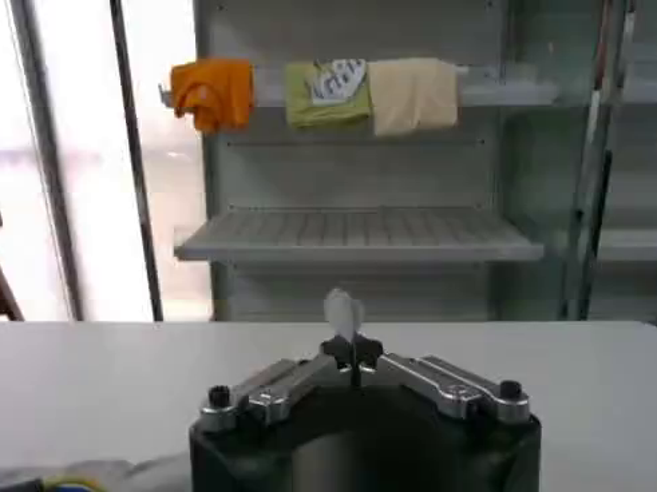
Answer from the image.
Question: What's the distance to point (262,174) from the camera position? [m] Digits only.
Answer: 1.42

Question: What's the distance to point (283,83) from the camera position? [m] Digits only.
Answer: 1.04

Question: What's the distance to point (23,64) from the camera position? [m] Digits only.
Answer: 1.61

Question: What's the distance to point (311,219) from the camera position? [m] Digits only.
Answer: 1.33

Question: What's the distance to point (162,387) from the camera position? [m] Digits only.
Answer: 0.42

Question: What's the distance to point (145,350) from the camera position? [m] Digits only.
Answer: 0.49

